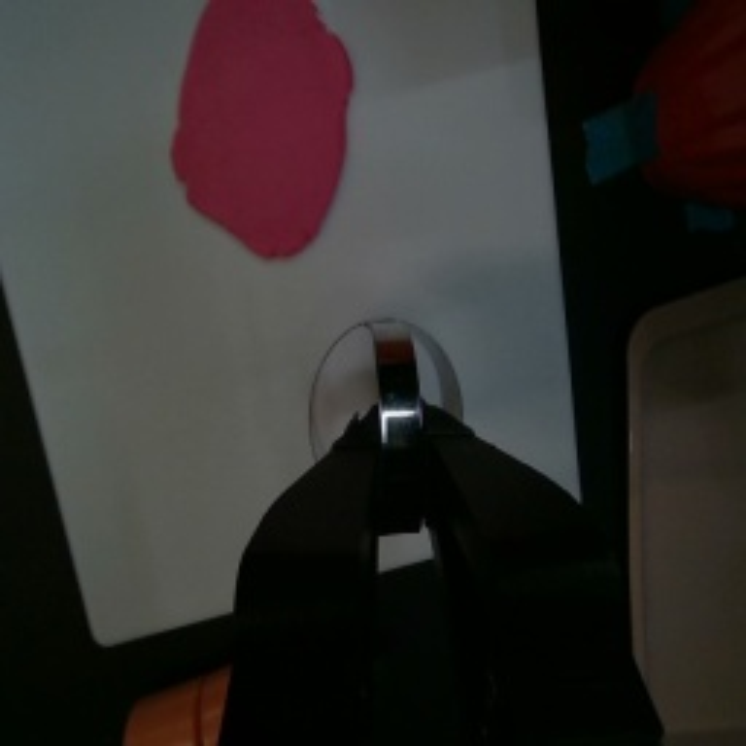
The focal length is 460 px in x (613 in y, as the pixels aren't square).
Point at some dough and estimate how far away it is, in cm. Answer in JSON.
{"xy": [263, 132], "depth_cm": 20.5}
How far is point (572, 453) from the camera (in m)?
0.23
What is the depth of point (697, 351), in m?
0.24
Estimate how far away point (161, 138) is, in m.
0.20
